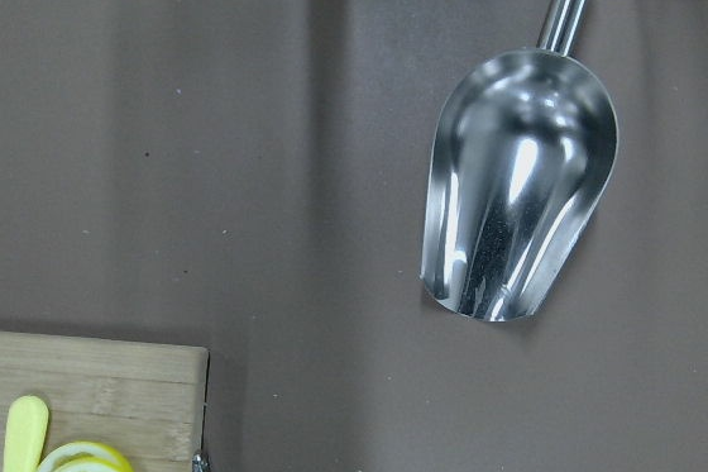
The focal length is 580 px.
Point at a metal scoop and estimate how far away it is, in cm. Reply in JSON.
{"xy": [526, 133], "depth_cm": 31.9}
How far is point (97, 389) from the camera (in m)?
0.347
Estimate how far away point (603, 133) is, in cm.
32.2
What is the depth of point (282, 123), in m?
0.363
